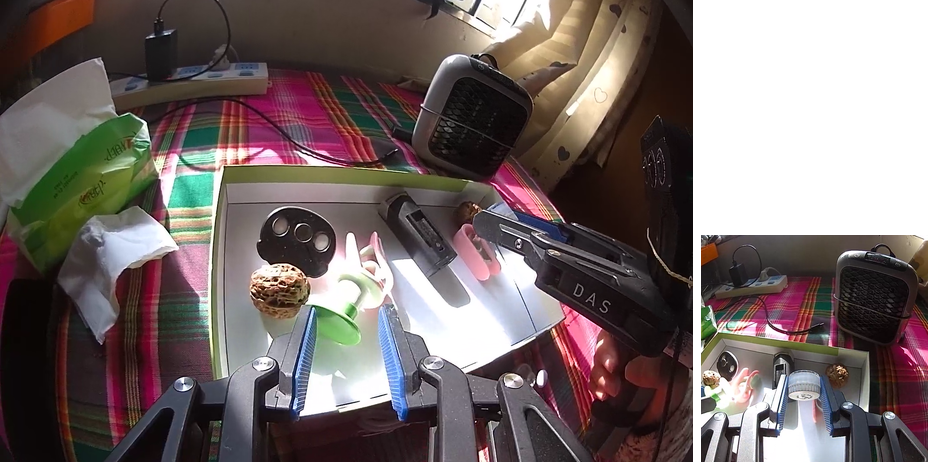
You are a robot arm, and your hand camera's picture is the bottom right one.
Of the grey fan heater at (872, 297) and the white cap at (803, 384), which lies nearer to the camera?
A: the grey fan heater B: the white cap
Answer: B: the white cap
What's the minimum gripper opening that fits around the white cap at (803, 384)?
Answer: 25 mm
